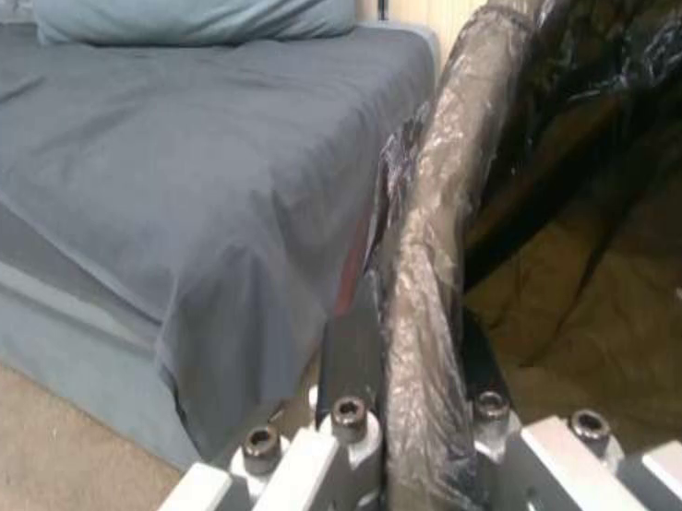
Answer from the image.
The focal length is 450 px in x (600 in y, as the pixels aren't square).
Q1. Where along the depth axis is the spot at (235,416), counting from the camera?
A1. approximately 46.5cm

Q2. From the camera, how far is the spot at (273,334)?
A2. approximately 47.8cm

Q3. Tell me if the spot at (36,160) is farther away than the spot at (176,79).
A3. no

